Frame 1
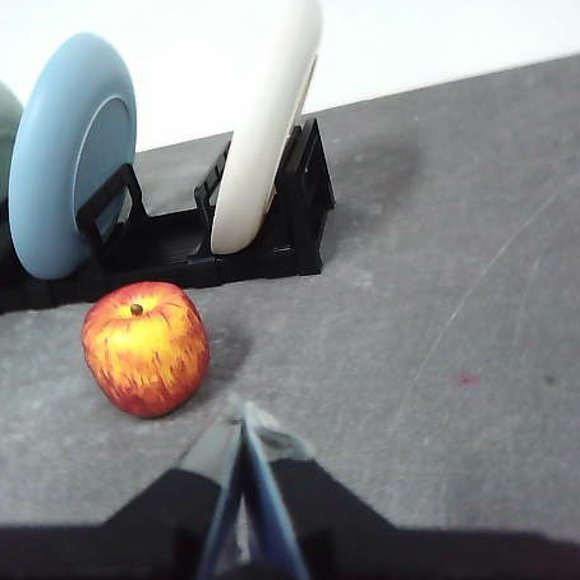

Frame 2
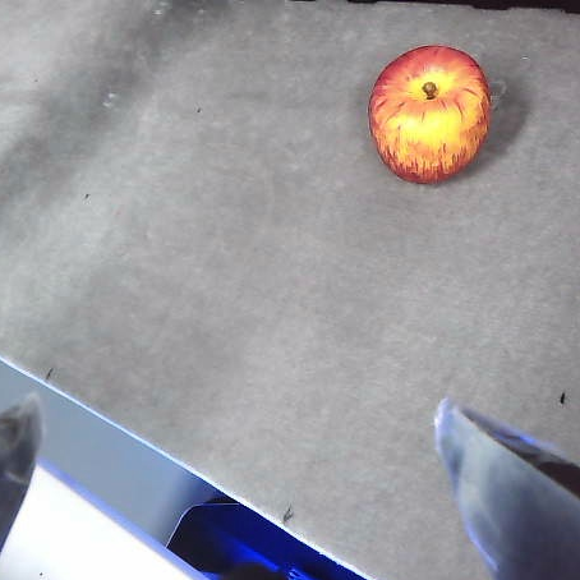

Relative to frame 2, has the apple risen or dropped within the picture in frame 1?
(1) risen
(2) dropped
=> 2
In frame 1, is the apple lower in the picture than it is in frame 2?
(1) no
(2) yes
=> 2
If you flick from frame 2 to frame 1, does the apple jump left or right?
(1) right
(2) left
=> 2
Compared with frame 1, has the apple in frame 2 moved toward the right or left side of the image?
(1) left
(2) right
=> 2
